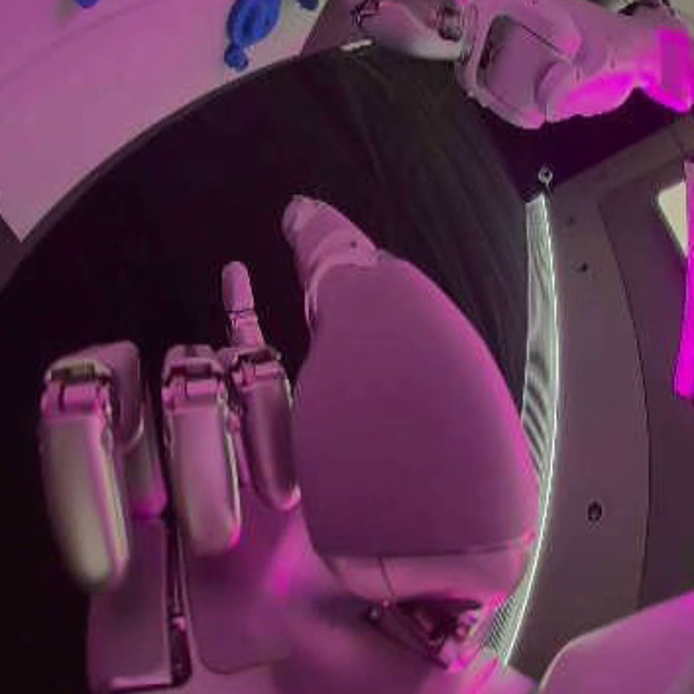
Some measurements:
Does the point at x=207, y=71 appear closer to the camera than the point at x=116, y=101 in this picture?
No.

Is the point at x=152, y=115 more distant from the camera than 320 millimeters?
No.

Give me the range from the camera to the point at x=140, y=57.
101 millimeters.

